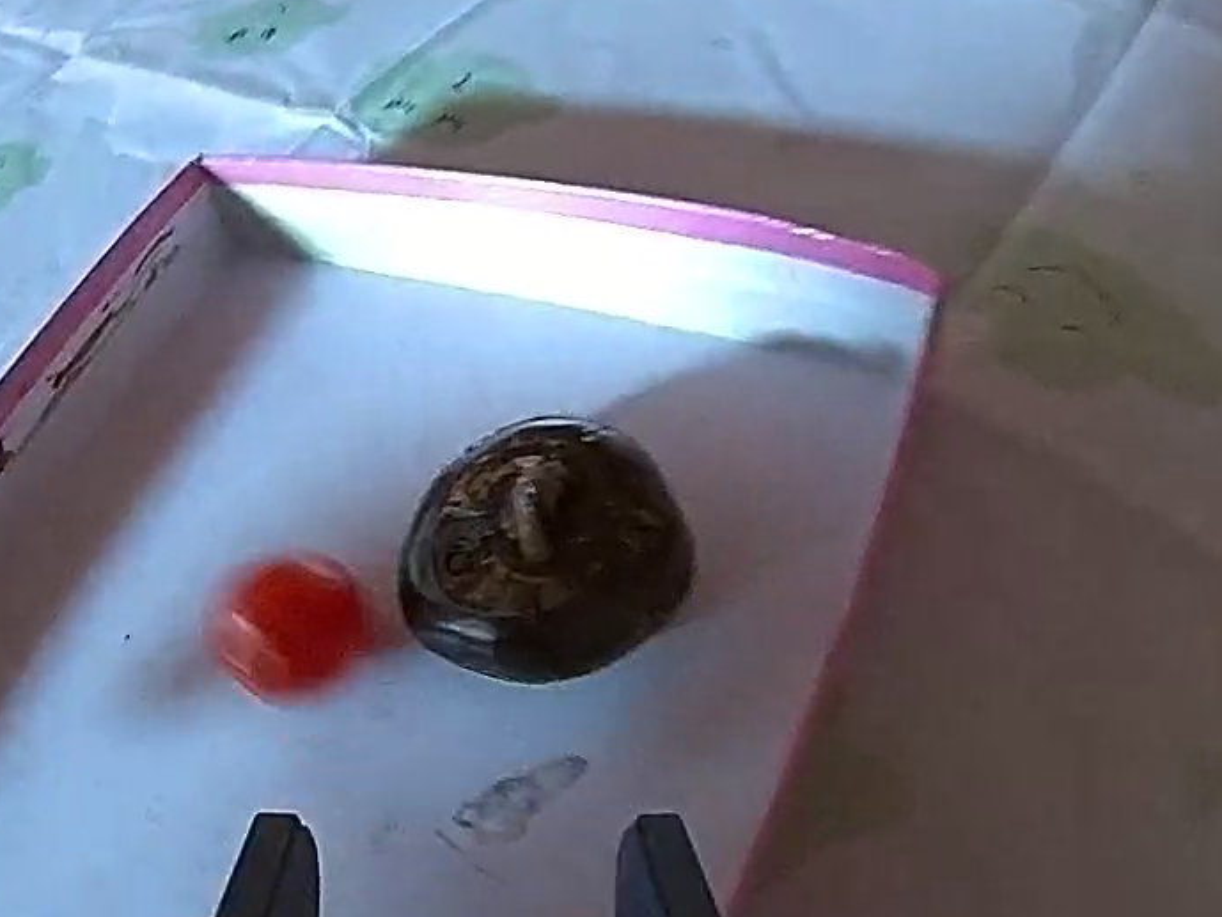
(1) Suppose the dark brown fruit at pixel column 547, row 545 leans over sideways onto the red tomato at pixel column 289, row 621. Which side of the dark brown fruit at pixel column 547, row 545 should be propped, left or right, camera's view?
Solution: Left
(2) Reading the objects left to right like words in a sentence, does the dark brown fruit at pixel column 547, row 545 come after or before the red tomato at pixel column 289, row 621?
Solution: After
